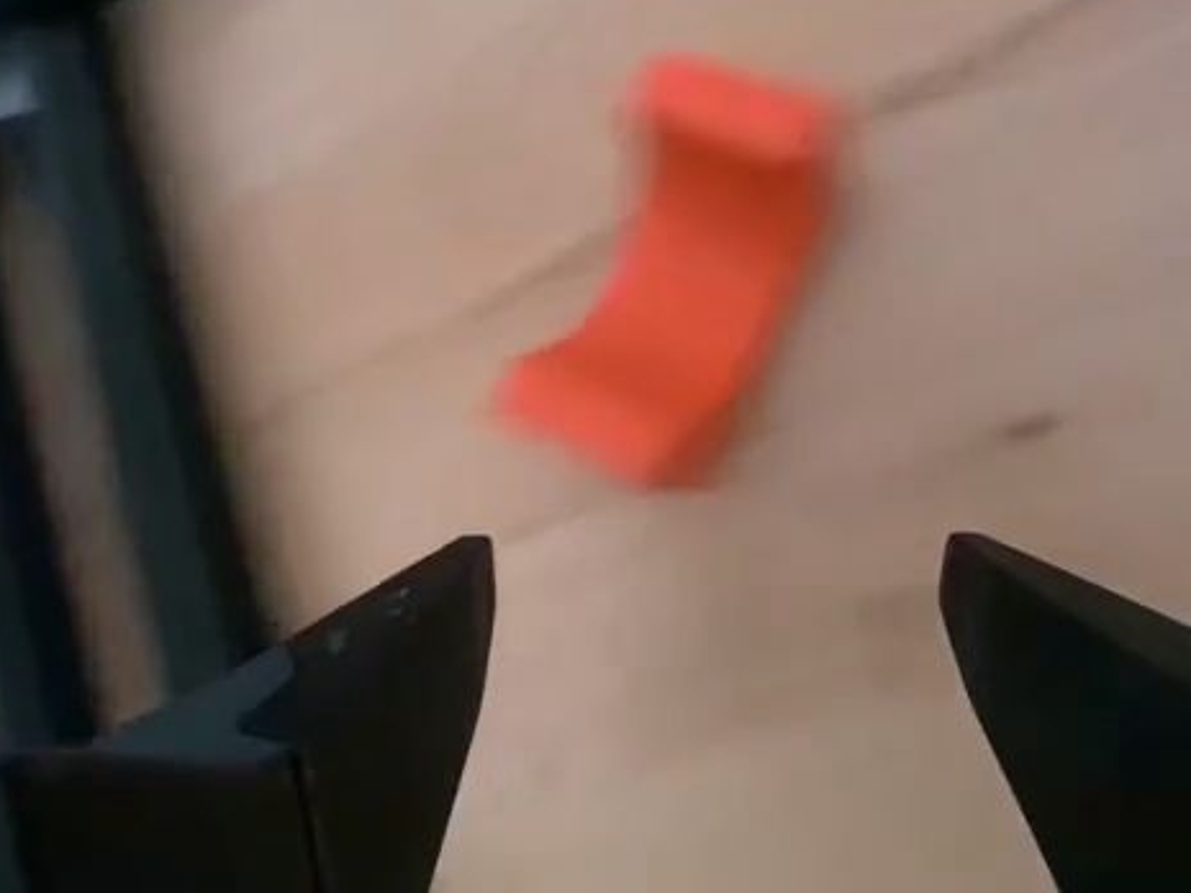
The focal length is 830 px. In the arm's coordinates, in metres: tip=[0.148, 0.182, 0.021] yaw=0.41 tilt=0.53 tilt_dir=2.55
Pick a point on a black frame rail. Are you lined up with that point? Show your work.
Black frame rail: pixel (14, 458)
Where the gripper would land: (734, 575)
Offset right in the picture ≈ -0.131 m
Offset up in the picture ≈ 0.020 m
Picture right, in the arm's axes = (cos(yaw), sin(yaw)) = (cos(0.41), sin(0.41)) = (0.917, 0.399)
Picture up, in the arm's axes = (-sin(yaw), cos(yaw)) = (-0.399, 0.917)
Move = offset right · picture right + offset up · picture up = -0.131 · (0.917, 0.399) + 0.020 · (-0.399, 0.917) = (-0.128, -0.034) m
New position = tip + move = (0.148, 0.182) + (-0.128, -0.034) = (0.020, 0.148) m
Length of the move = √((-0.128)² + (-0.034)²) = 0.132 m
Lined up (within 0.02 m)? 0.132 ≥ 0.02, so no
